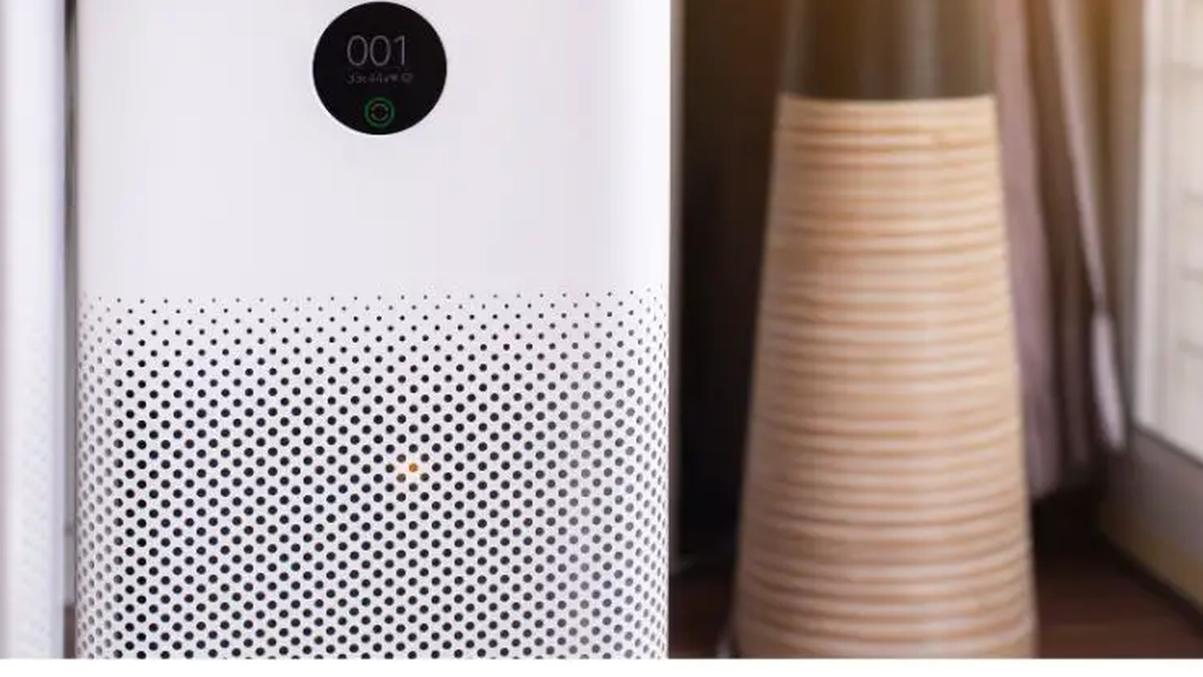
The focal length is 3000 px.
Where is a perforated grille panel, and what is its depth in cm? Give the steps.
Position in the image: (375, 476)
Edge pixels: (83, 476), (663, 476)
Apparent span = 663 − 83 = 580 px
Actual span ≈ 23.9 cm
Depth = focal length × actual span ÷ apparent span = 3000 × 23.9 ÷ 580 = 123.6 cm
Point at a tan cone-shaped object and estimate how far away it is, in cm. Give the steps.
Position in the image: (883, 393)
Edge pixels: (883, 656), (893, 101)
Apparent span = √((893 − 883)² + (656 − 101)²) = 555 px
Actual span ≈ 32.1 cm
Depth = focal length × actual span ÷ apparent span = 3000 × 32.1 ÷ 555 = 173.5 cm
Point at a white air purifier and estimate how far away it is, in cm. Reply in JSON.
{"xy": [374, 254], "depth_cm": 122.2}
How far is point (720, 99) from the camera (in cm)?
198.6
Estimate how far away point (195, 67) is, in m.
1.214
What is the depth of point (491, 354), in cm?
123.6
